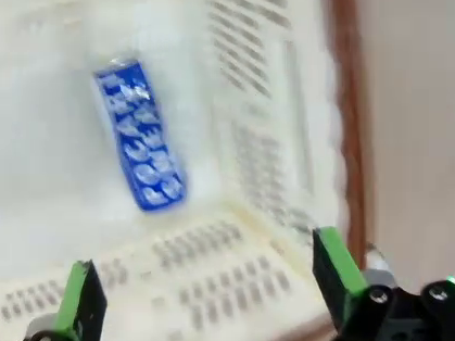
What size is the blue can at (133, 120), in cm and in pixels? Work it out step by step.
Physical size ≈ 11.8 cm
Edge pixels: (113, 65), (166, 207)
Apparent size = √((166 - 113)² + (207 - 65)²) = 152 px
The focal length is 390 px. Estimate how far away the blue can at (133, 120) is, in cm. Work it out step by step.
Distance = focal length × physical size / apparent size = 390 × 11.8 / 152 = 30.3 cm
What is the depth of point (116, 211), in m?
0.365
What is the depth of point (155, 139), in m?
0.295
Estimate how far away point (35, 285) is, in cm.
33.4
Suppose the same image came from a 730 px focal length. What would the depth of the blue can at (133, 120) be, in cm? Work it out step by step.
Distance = focal length × physical size / apparent size = 730 × 11.8 / 152 = 56.7 cm
